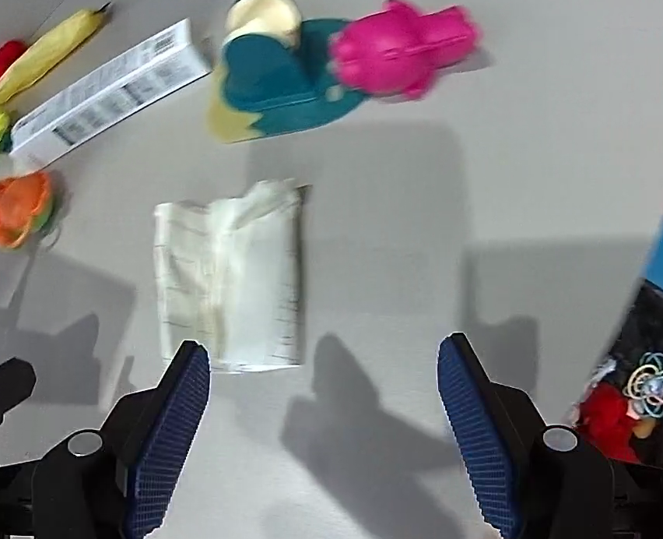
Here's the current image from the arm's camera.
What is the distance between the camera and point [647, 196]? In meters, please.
Its depth is about 0.17 meters.

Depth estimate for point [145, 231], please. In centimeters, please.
Close to 23 centimeters.

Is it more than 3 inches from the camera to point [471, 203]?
Yes.

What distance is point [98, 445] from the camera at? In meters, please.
It's about 0.07 meters away.

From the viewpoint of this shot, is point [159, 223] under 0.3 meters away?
Yes.

